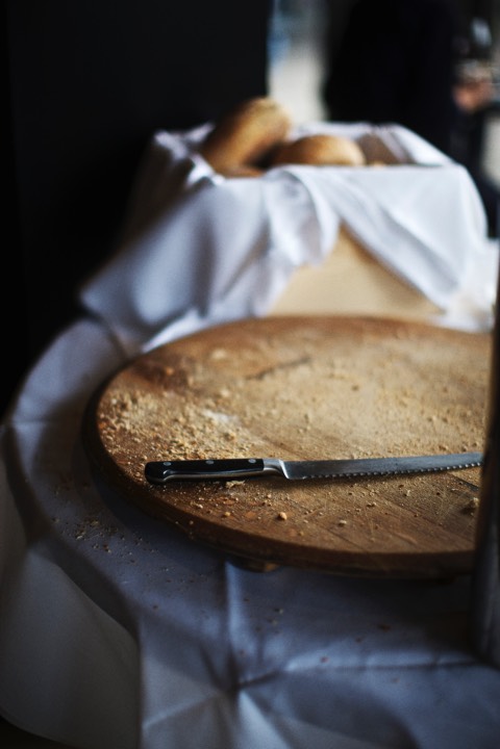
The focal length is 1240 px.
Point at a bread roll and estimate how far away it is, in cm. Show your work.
Pixel: (319, 151)
Edges: (272, 154), (361, 151)
Apparent size = √((361 - 272)² + (154 - 151)²) = 89 px
Real size ≈ 12.8 cm
Depth = focal length × real size / apparent size = 1240 × 12.8 / 89 = 178.3 cm
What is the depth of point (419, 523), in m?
1.073
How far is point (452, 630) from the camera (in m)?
1.030
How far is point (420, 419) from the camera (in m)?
1.272
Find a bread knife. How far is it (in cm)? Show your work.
Pixel: (307, 468)
Edges: (145, 471), (479, 462)
Apparent size = √((479 - 145)² + (471 - 462)²) = 334 px
Real size ≈ 30.6 cm
Depth = focal length × real size / apparent size = 1240 × 30.6 / 334 = 113.6 cm
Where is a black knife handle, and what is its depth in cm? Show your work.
Pixel: (203, 469)
Edges: (144, 472), (264, 466)
Apparent size = √((264 - 144)² + (472 - 466)²) = 120 px
Real size ≈ 10.9 cm
Depth = focal length × real size / apparent size = 1240 × 10.9 / 120 = 112.6 cm
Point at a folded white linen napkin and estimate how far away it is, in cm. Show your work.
Pixel: (283, 229)
Edges: (80, 291), (480, 201)
Apparent size = √((480 - 80)² + (291 - 201)²) = 410 px
Real size ≈ 55.6 cm
Depth = focal length × real size / apparent size = 1240 × 55.6 / 410 = 168.2 cm
